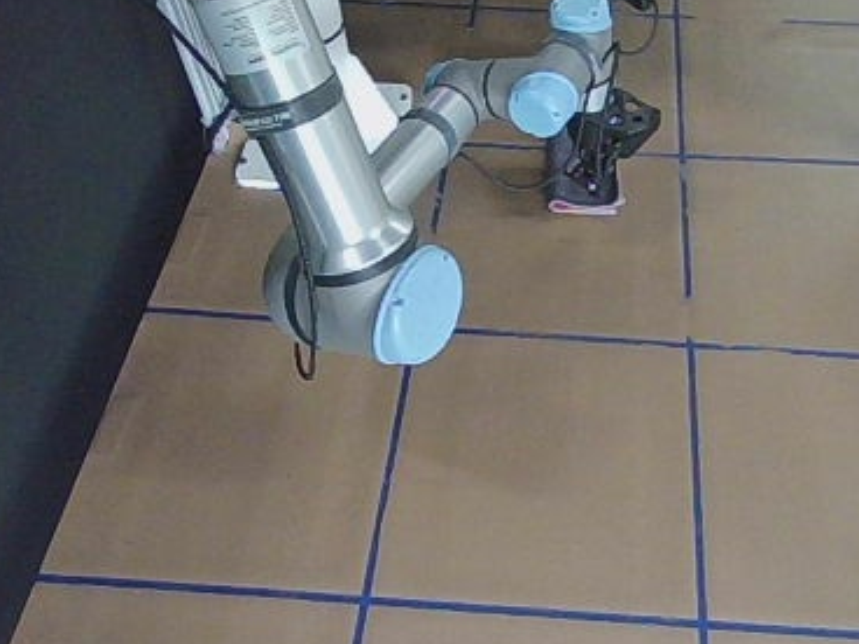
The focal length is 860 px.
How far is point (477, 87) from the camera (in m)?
1.09
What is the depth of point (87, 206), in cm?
126.1
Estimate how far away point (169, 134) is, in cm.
151.5
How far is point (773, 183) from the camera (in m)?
1.43
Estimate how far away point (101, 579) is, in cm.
103.3
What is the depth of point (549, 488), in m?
1.10
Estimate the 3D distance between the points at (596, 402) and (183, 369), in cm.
57.9
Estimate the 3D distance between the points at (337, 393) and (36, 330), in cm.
40.6
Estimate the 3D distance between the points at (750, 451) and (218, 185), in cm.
94.2
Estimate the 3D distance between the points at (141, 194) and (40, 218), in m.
0.33
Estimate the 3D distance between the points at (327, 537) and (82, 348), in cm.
53.2
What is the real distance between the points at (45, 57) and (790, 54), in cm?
124.1
